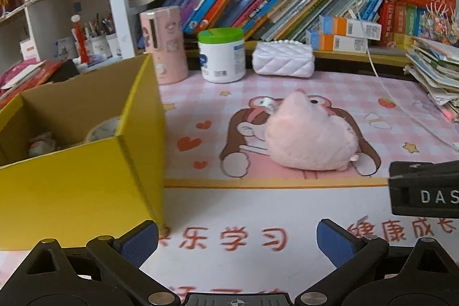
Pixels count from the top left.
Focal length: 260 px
**To drag a cursor across this photo from the green-lidded white jar to the tape roll, which way would you move the mouse, right or left?**
left

**When shrinking the frame from the left edge only, which survives the crop longest, the tape roll or the pink plush toy?**
the pink plush toy

**Nudging the pink plush toy so it sits nearer the image's vertical centre line means moving it which way, right or left?**
left

